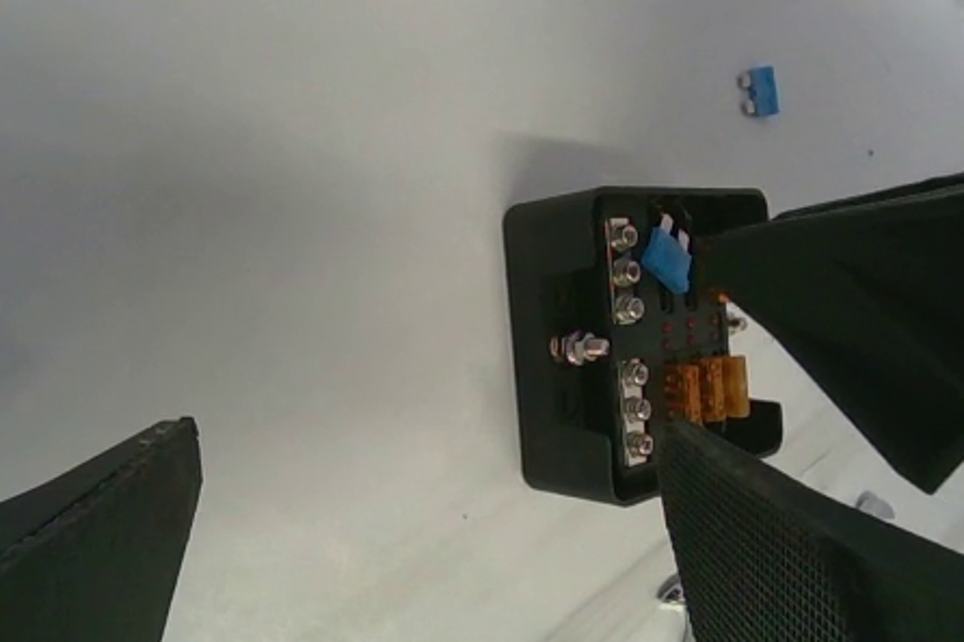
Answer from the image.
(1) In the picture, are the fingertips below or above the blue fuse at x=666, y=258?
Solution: The fingertips appear below the blue fuse at x=666, y=258 in the picture.
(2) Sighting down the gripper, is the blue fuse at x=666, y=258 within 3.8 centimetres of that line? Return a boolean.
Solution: False
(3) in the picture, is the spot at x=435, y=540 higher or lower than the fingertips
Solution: The spot at x=435, y=540 is lower in the picture.
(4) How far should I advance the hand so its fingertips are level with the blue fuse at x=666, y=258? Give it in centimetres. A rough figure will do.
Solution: Counting only the direction the gripper points, the blue fuse at x=666, y=258 is ahead of the jaw tips by 9 centimetres.
